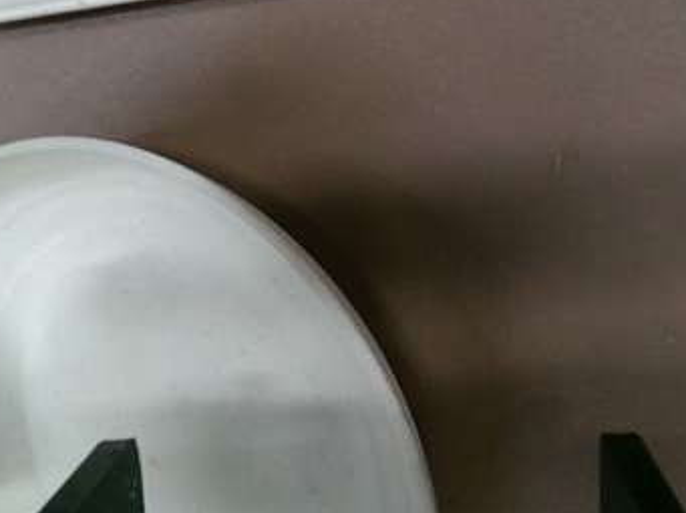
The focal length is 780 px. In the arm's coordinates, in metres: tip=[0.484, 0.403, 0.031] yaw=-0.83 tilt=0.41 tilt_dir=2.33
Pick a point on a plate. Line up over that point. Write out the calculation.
Plate: at (135, 347)
Spot straight below the gripper: (396, 427)
Offset right in the image: about -0.091 m
Offset up in the image: about 0.002 m
Image right, in the arm's axes = (cos(yaw), sin(yaw)) = (cos(-0.83), sin(-0.83)) = (0.675, -0.738)
Image up, in the arm's axes = (-sin(yaw), cos(yaw)) = (0.738, 0.675)
Move = offset right * image right + offset up * image up = -0.091 * (0.675, -0.738) + 0.002 * (0.738, 0.675) = (-0.060, 0.069) m
Target = tip + move = (0.484, 0.403) + (-0.060, 0.069) = (0.424, 0.472) m
Distance to move = sqrt((-0.060)^2 + 0.069^2) = 0.091 m
Lined up before the move (within 0.02 m)? 0.091 >= 0.02, so no
